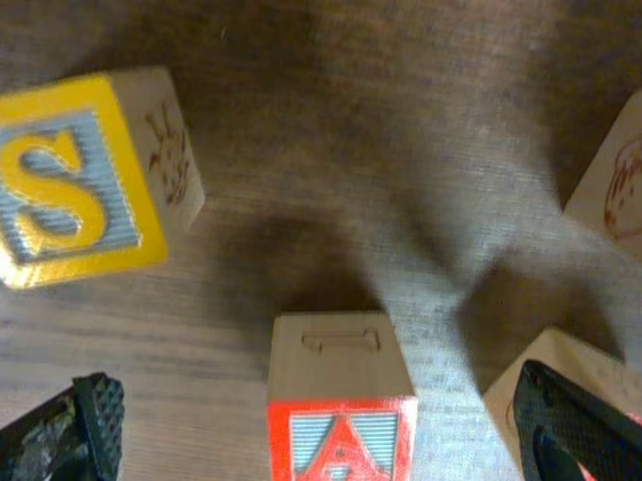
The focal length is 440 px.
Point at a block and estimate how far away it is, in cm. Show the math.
Pixel: (64, 155)
Opposite edges: (45, 86), (89, 276)
Apparent size = sqrt((89 - 45)**2 + (276 - 86)**2) = 195 px
Actual size ~ 3.0 cm
Depth = focal length * actual size / apparent size = 440 * 3.0 / 195 = 6.8 cm
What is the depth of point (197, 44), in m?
0.086
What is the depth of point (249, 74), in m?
0.089
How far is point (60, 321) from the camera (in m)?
0.113
